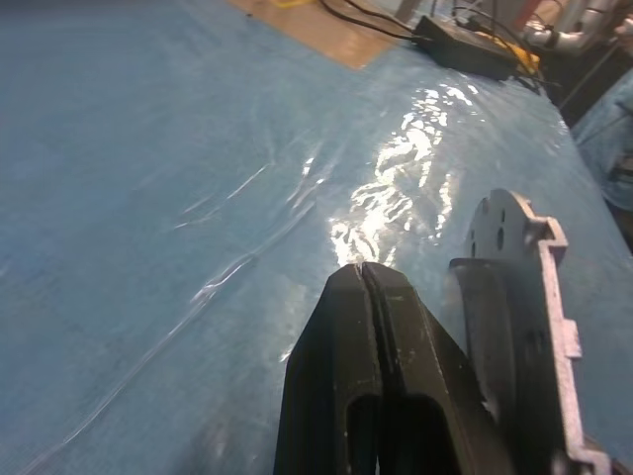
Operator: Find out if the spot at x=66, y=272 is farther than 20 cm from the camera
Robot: no
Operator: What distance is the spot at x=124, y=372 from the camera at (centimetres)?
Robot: 14 cm
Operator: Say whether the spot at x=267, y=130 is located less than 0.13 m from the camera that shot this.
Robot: no
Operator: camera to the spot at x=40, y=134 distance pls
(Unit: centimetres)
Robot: 22 cm
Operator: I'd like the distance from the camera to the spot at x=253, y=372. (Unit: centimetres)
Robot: 16 cm
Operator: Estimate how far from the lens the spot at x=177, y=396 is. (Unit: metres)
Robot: 0.14 m
